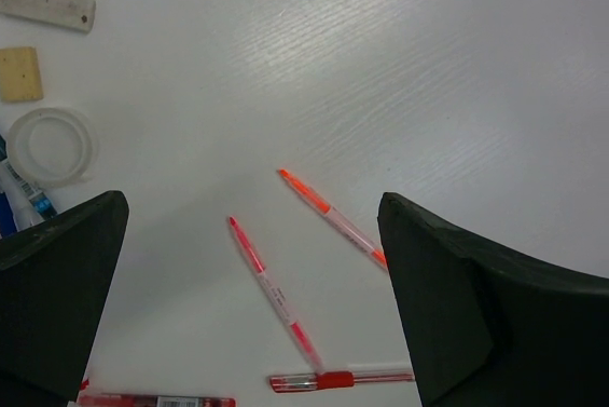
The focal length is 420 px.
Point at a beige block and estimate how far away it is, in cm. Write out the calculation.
Pixel: (18, 77)
Edges: (14, 47), (22, 100)
Span in the image = √((22 − 14)² + (100 − 47)²) = 54 px
True span ≈ 3.2 cm
Depth = focal length × true span / span in the image = 420 × 3.2 / 54 = 24.9 cm
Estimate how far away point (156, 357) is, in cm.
30.4
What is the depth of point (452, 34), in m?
0.305
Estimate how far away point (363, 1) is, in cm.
29.2
